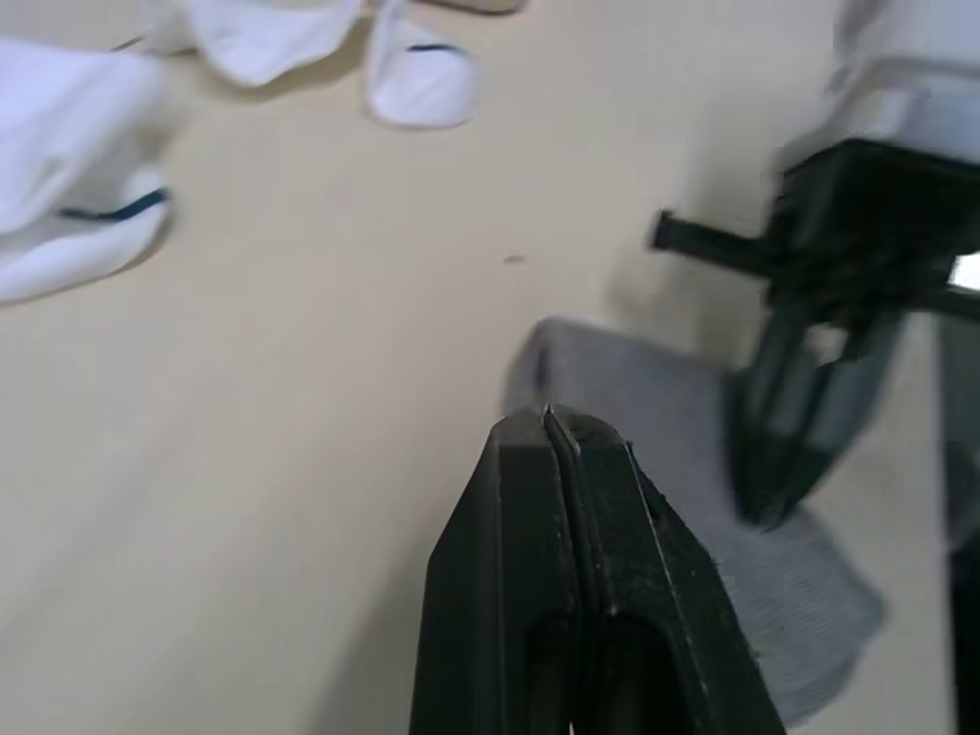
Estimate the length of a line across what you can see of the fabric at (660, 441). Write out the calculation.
True size ≈ 12.7 cm
Endpoints: (551, 320), (855, 660)
Size in pixels = √((855 - 551)² + (660 - 320)²) = 456 px
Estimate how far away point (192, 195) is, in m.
0.232
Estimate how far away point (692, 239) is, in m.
0.190
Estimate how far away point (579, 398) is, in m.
0.177
